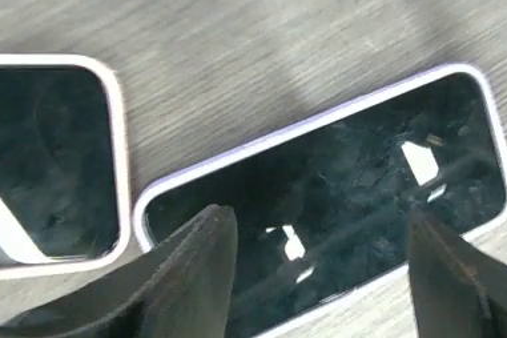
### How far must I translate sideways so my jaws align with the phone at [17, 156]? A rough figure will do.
That's 10 cm left.

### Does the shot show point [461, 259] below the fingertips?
Yes.

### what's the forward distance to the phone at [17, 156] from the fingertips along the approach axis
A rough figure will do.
It's 3 cm.

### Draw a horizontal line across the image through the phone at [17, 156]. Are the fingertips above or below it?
In the image, the fingertips are below the phone at [17, 156].

